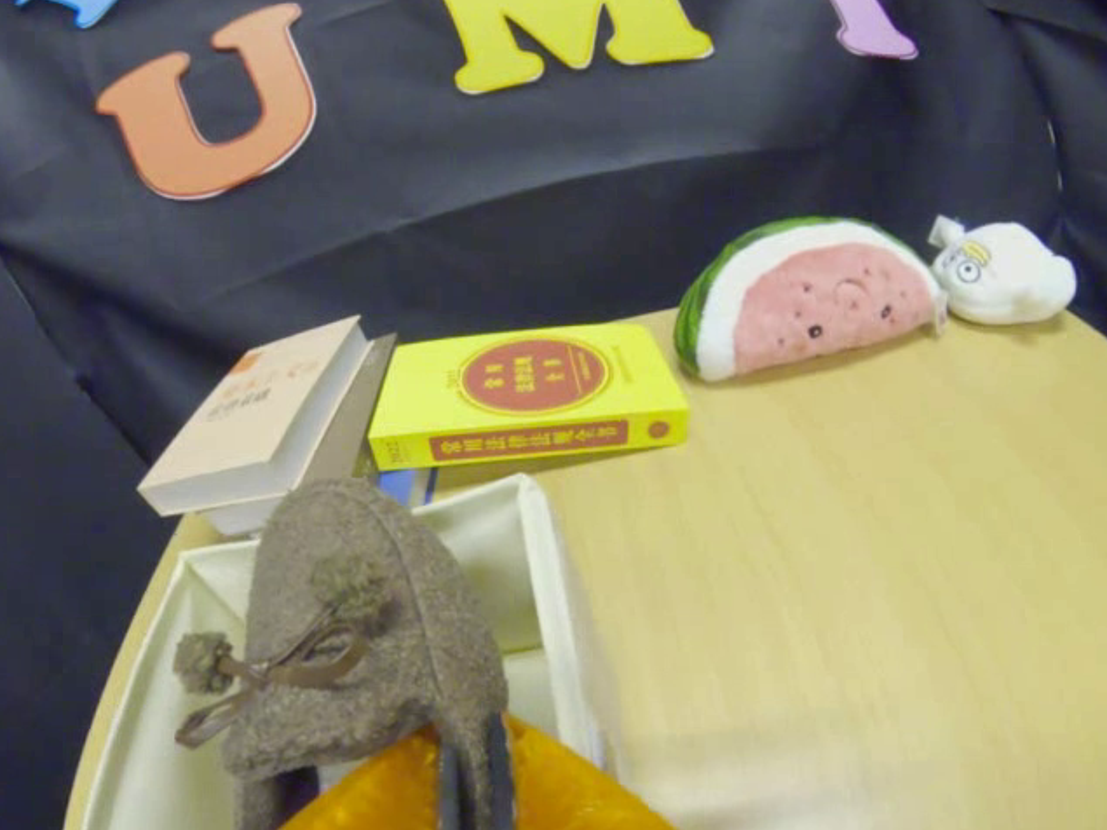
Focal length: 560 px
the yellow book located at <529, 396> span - 26.2 centimeters
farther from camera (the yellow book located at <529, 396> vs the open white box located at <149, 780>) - the yellow book
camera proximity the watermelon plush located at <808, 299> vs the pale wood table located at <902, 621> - the pale wood table
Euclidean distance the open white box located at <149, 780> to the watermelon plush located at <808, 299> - 60.7 centimeters
